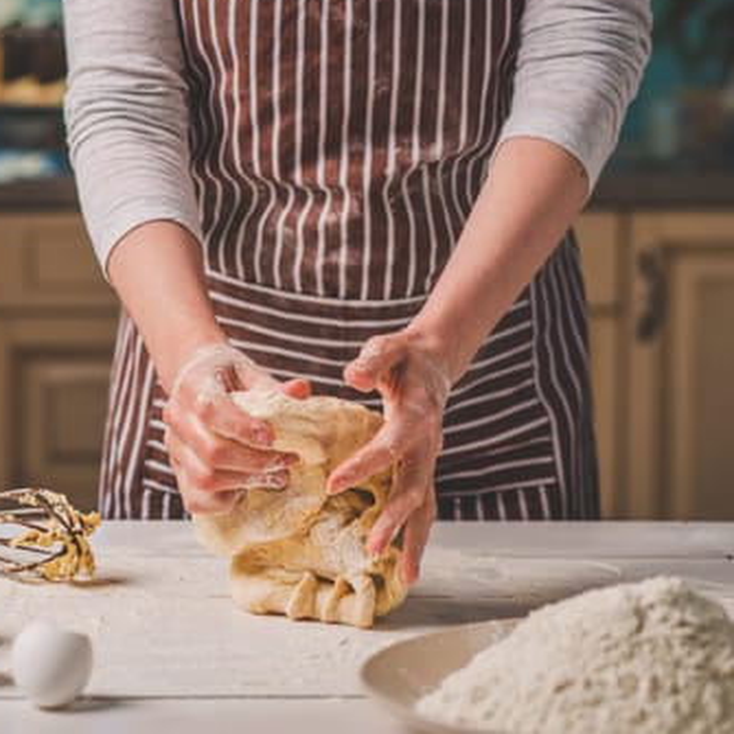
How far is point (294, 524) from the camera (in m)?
1.722
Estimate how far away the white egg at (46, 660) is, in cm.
148.6
